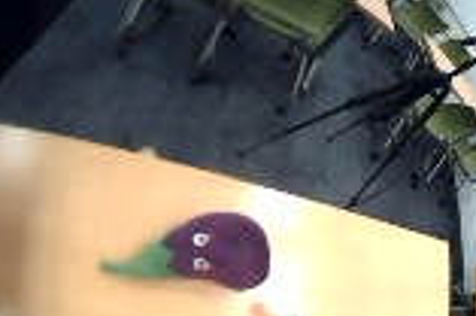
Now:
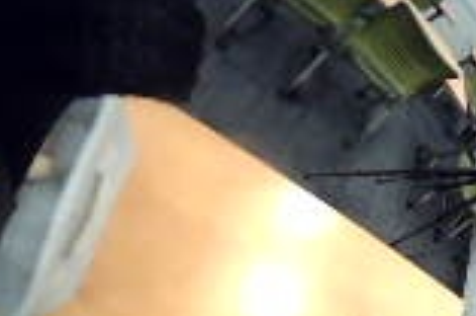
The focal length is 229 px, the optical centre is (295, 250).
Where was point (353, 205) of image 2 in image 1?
[303, 171]
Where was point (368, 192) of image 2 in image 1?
[319, 153]
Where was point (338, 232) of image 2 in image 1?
[179, 184]
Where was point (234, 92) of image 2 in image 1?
[143, 94]
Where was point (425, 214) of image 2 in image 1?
[394, 162]
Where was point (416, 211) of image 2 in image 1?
[382, 161]
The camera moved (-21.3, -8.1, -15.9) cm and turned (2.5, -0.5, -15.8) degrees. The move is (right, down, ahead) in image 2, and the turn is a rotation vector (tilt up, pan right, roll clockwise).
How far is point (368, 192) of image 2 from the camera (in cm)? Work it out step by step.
Same point in image 1: (319, 153)
Lens distortion: too large to triangulate
Depth ≈ 166.7 cm
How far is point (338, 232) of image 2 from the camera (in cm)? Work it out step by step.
Same point in image 1: (179, 184)
Lens distortion: too large to triangulate
Depth ≈ 45.3 cm
